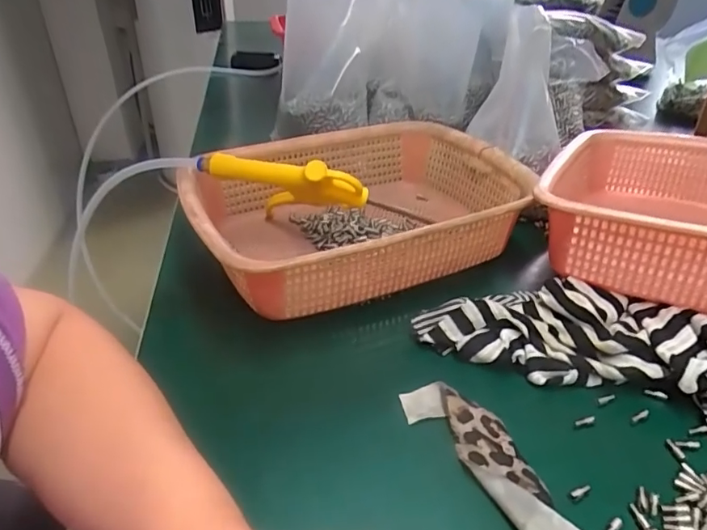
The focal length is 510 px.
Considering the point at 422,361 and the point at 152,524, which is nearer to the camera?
the point at 152,524

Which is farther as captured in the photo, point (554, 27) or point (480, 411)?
point (554, 27)

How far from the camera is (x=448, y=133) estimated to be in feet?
1.807

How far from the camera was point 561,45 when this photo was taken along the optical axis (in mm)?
668

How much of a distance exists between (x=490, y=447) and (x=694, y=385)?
0.453ft

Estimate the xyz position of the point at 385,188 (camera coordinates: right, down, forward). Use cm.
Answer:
(3.6, -8.9, 59.2)

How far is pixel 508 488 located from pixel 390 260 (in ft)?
0.587

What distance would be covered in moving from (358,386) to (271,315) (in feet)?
0.285

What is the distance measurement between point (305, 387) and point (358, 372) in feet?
0.148

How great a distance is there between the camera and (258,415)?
414mm

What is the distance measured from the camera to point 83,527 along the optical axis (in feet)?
0.772

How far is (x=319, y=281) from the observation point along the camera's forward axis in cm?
37.9

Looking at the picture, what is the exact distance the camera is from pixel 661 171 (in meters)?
0.563

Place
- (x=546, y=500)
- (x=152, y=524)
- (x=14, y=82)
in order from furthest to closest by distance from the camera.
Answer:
(x=14, y=82), (x=546, y=500), (x=152, y=524)

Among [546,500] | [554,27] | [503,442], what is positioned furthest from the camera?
[554,27]

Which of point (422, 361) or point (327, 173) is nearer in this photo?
point (422, 361)

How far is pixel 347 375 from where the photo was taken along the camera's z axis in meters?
0.404

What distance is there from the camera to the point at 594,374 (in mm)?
350

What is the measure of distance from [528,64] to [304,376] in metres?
0.356

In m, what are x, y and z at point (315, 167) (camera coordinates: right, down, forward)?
(-0.031, -0.081, 0.422)

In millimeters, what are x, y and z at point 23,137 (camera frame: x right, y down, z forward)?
(-1344, -520, 2087)

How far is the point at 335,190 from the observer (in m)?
0.442

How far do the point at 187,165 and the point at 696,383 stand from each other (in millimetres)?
439
